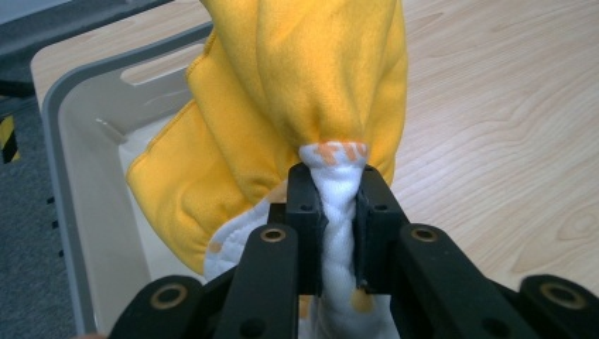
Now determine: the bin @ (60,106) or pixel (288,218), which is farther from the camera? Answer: The bin @ (60,106).
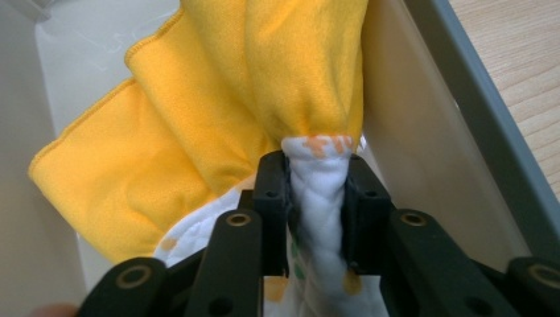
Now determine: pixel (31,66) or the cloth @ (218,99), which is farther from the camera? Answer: Pixel (31,66).
